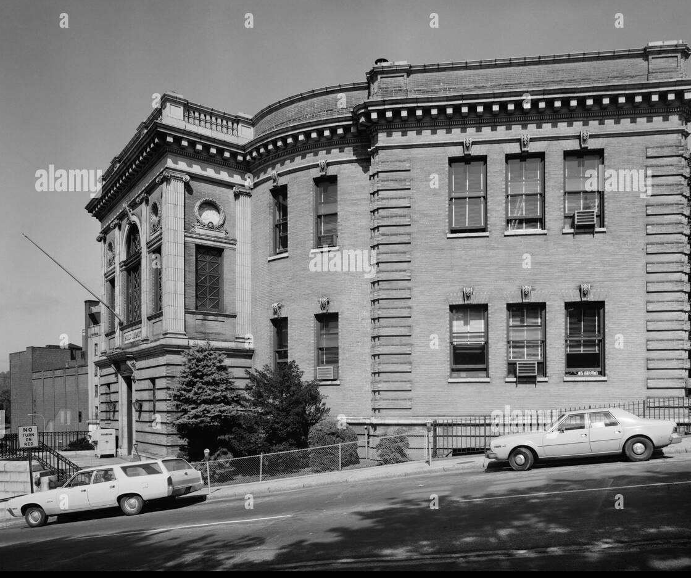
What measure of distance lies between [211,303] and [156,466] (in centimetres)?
1054

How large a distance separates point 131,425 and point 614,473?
22.1m

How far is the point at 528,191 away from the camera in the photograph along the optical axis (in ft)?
70.2

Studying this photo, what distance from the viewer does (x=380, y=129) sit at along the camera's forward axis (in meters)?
22.1

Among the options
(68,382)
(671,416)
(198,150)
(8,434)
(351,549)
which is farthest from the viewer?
(68,382)

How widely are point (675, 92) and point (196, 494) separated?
2041 centimetres

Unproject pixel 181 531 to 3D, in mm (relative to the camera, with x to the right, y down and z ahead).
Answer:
(-3201, 4734, 11643)

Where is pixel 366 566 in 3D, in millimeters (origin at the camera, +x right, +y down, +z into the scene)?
(267, 3615, 7778)

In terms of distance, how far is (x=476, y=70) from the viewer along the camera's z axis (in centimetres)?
2202

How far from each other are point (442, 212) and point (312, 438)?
9282mm

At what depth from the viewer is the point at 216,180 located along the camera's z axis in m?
25.9

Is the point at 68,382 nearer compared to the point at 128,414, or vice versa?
the point at 128,414

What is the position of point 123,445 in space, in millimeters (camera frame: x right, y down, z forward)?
(-10721, 7548, 28720)

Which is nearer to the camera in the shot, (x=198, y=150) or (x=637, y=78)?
(x=637, y=78)

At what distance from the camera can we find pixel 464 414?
20699 millimetres

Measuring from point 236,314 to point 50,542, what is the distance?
13.9 m

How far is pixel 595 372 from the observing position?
67.2ft

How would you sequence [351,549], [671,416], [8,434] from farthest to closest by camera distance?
[8,434]
[671,416]
[351,549]

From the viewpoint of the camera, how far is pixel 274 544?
965cm

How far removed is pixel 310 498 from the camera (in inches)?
577

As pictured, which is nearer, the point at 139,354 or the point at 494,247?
the point at 494,247

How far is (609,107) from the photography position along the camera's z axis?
20785mm

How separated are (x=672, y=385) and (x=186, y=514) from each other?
15907 mm
